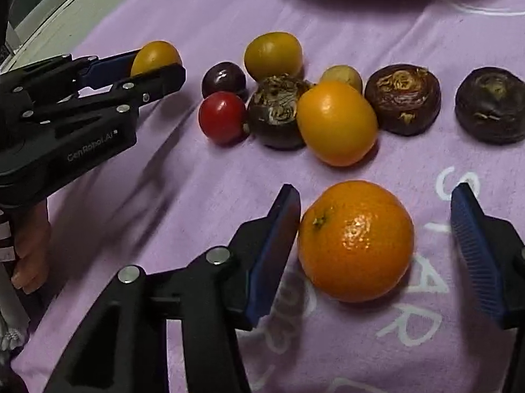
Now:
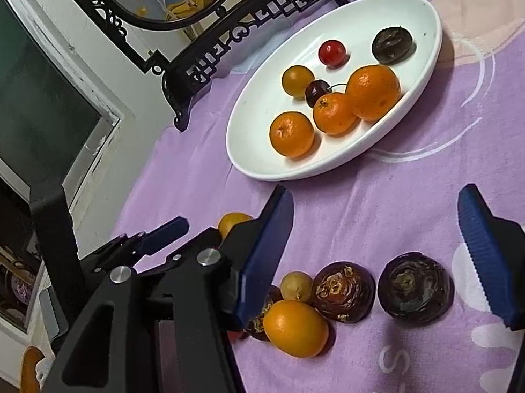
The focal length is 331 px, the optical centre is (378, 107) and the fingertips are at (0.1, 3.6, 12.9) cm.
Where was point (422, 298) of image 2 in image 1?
[516, 105]
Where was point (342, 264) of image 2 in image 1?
[412, 66]
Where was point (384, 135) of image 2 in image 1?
out of view
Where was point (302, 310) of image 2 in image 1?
[355, 100]
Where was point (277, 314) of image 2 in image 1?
[323, 94]
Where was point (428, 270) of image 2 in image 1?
[518, 85]
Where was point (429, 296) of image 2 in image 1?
[521, 106]
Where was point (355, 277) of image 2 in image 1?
[429, 79]
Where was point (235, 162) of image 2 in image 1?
out of view
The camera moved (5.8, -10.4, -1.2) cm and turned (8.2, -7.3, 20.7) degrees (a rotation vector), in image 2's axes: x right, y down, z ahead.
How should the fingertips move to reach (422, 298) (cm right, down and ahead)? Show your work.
In image 1: (516, 105)
Lens distortion: too large to triangulate
Depth by eye ≈ 14.7 cm
Right of the camera ≈ 2.3 cm
Down from the camera ≈ 9.7 cm
From the fingertips = (right, down, depth) - fingertips = (2.3, 9.7, 14.7) - (0.1, 3.6, 12.9) = (2.2, 6.1, 1.8) cm
Is that point where the fingertips would close? no
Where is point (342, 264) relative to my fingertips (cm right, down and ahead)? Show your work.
In image 1: (412, 66)
Lens distortion: too large to triangulate
Depth by eye ≈ 18.8 cm
Right of the camera ≈ -2.2 cm
Down from the camera ≈ 9.7 cm
From the fingertips = (right, down, depth) - fingertips = (-2.2, 9.7, 18.8) - (0.1, 3.6, 12.9) = (-2.3, 6.1, 5.9) cm
Is that point where the fingertips would close? no
